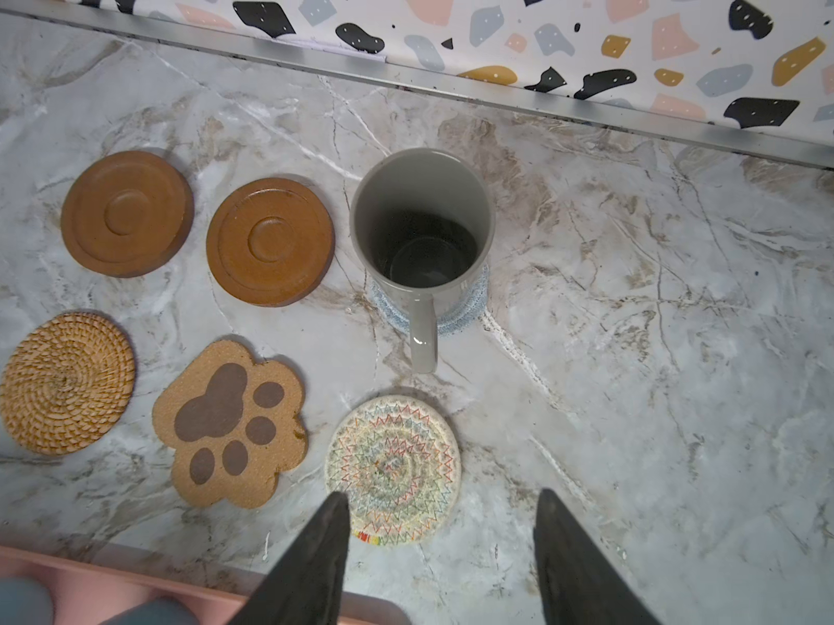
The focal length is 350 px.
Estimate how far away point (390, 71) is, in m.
0.36
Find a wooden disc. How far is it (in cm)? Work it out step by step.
Pixel: (128, 202)
Edges: (79, 177), (174, 254)
Size in pixels = √((174 − 79)² + (254 − 177)²) = 122 px
Physical size ≈ 11.3 cm
Distance from the camera = focal length × physical size / size in pixels = 350 × 11.3 / 122 = 32.4 cm
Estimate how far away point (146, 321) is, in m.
0.30
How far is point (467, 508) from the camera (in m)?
0.28
